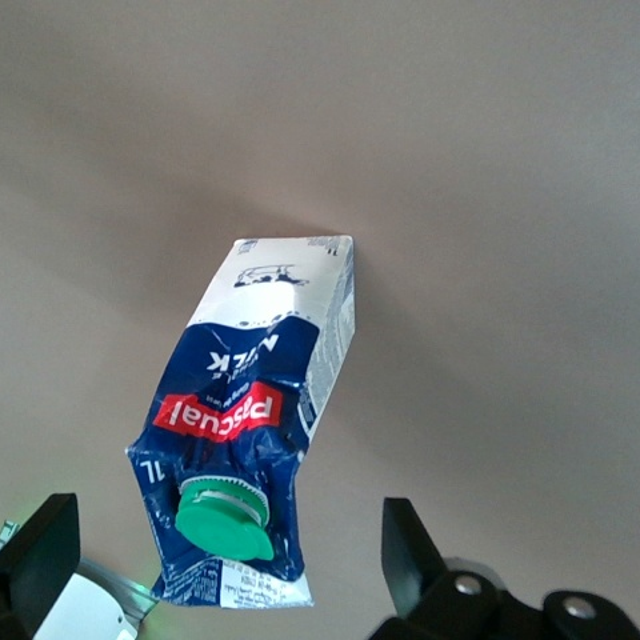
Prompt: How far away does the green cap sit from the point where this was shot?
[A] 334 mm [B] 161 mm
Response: [B] 161 mm

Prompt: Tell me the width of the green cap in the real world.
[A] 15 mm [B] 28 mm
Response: [B] 28 mm

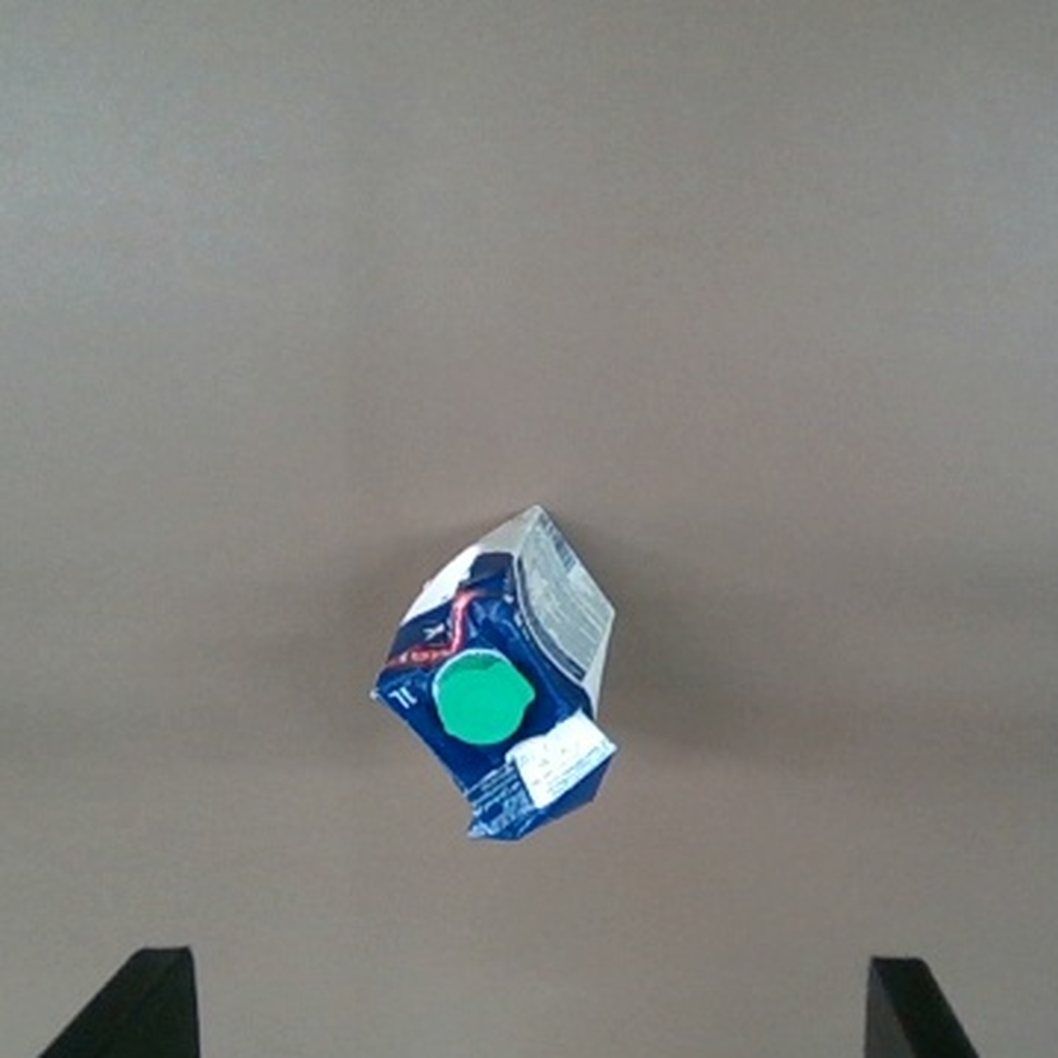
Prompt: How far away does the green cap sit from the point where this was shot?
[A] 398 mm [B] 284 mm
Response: [A] 398 mm

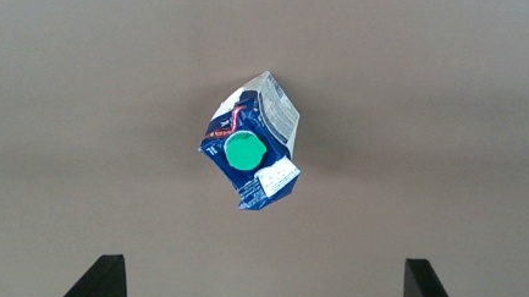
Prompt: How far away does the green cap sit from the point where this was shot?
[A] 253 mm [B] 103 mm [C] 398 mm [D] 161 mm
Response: [C] 398 mm

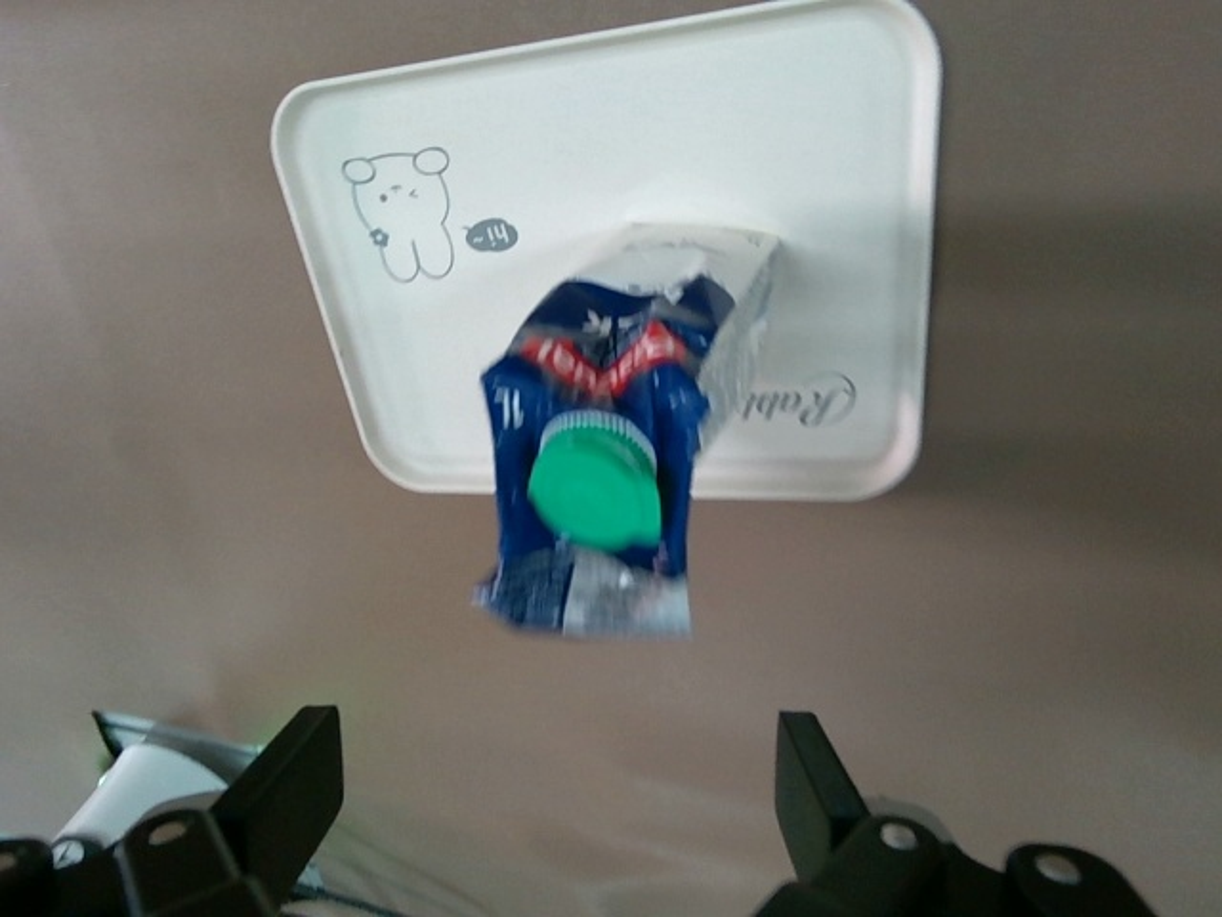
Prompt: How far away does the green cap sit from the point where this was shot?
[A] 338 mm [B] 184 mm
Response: [B] 184 mm

